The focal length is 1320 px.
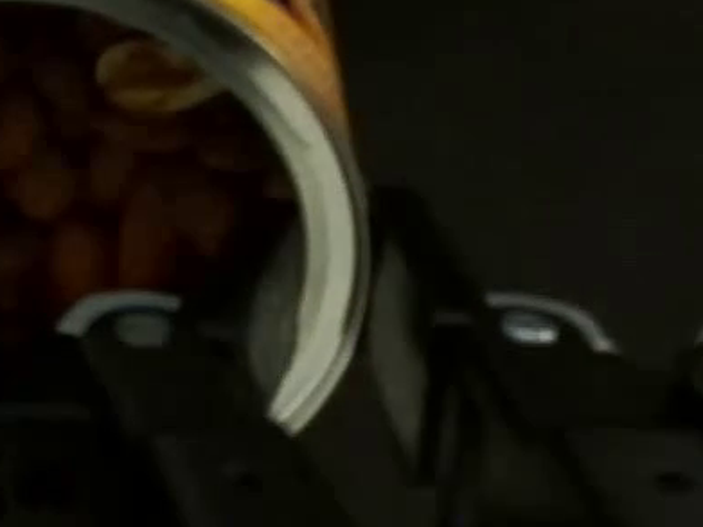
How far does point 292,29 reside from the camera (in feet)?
0.506

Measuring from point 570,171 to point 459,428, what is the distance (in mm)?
143

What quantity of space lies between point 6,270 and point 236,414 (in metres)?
0.076

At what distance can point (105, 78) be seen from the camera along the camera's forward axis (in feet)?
0.559

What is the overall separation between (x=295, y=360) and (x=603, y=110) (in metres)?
0.153

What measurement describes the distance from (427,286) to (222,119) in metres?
0.044

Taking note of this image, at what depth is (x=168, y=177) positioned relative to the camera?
0.584ft

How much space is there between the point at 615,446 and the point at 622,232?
0.170 meters

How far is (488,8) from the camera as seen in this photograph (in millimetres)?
253

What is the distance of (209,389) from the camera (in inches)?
4.64

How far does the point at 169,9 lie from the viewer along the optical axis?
0.457 ft

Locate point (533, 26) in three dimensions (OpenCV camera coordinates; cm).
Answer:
(3.3, -4.5, 25.6)

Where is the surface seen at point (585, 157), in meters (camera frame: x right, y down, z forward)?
(0.044, -0.021, 0.268)

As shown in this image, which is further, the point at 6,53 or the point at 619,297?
the point at 619,297

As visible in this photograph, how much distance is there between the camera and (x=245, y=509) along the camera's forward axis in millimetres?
97

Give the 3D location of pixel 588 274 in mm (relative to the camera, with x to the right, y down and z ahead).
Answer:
(45, 1, 279)

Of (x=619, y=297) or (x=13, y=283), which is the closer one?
(x=13, y=283)

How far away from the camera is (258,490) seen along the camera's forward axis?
9.9 centimetres

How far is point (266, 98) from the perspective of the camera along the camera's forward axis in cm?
14.5

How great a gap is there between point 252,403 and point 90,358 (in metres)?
0.016
